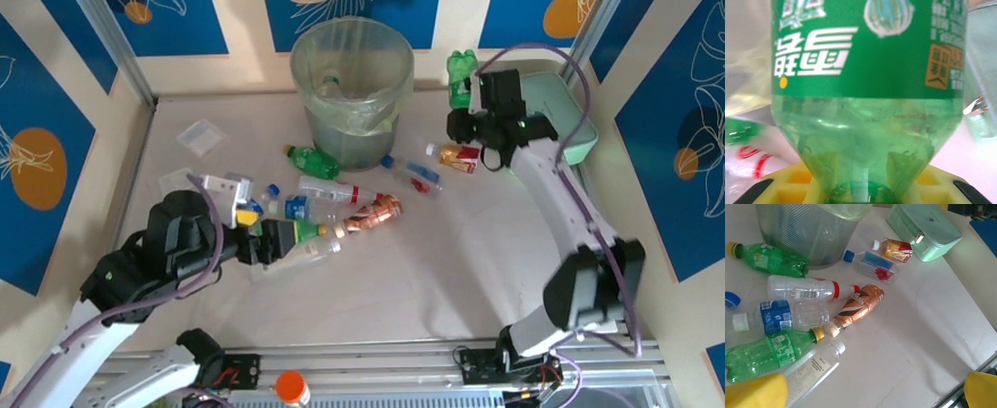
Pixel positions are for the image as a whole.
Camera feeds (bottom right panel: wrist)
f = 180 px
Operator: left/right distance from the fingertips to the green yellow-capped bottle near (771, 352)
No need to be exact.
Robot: Left 17 cm.
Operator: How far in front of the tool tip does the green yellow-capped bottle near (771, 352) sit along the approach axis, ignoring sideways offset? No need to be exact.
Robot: Around 16 cm.
